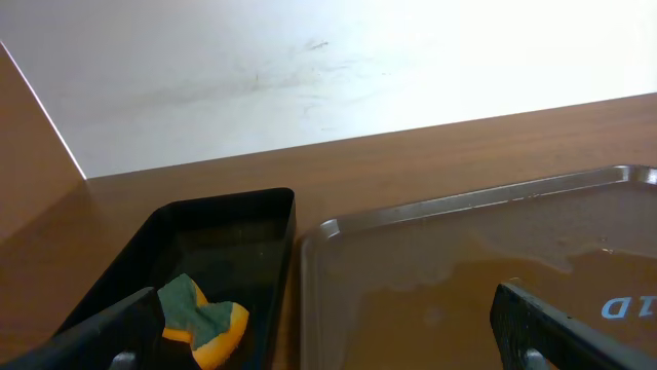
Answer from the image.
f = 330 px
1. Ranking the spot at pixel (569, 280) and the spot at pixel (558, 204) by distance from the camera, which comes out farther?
The spot at pixel (558, 204).
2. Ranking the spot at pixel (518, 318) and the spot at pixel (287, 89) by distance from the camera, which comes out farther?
The spot at pixel (287, 89).
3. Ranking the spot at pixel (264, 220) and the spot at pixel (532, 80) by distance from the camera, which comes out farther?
The spot at pixel (532, 80).
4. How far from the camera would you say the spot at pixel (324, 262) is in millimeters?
350 mm.
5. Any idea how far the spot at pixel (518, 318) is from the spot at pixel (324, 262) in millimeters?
277 mm.
